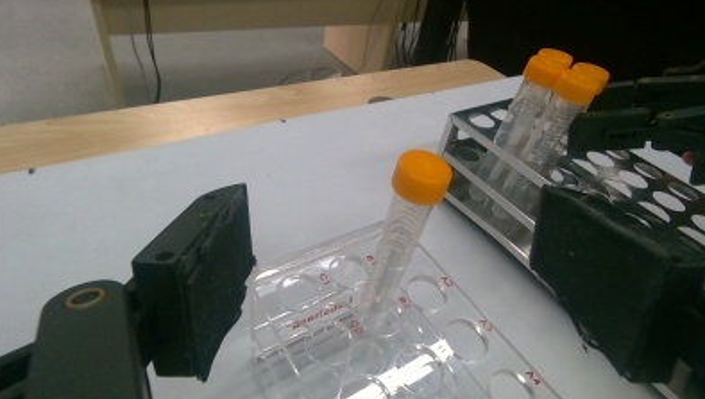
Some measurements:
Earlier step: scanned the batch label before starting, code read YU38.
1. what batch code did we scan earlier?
The batch code scanned was YU38.
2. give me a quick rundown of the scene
A clear plastic rack in front holds one transparent tube with an orange cap, leaning a bit. Behind it to the right is a metal rack with a few more orange-capped tubes. Black gripper jaws are on both sides of the view, and another dark gripper reaches in from the right.
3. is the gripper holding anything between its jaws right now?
No, the jaws are open.
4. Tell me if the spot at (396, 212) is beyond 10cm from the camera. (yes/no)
yes
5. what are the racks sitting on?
They're on a white tabletop.
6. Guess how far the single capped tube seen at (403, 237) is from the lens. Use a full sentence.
The range from the camera to the single capped tube seen at (403, 237) is 15.7cm.
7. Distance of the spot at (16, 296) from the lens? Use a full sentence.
Relative to the camera, the spot at (16, 296) sits at a depth of 20.7cm.
